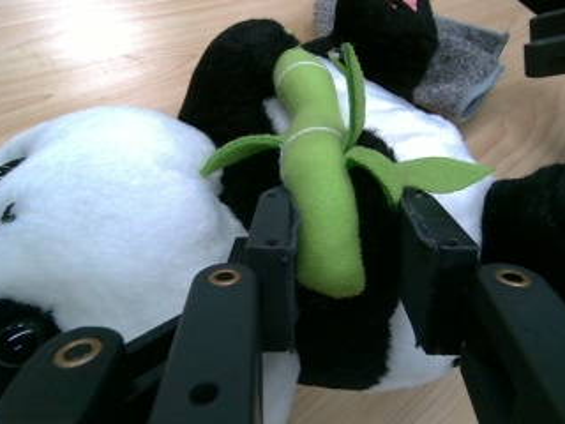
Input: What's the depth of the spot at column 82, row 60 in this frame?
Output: Approx. 25.8 cm
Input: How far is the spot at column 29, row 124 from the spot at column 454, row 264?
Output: Approx. 24.2 cm
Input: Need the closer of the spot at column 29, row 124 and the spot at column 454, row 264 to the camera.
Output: The spot at column 454, row 264
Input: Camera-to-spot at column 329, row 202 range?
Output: Approx. 9.4 cm
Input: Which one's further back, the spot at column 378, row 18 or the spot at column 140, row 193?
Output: The spot at column 378, row 18
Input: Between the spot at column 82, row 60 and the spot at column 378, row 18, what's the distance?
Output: Approx. 20.0 cm
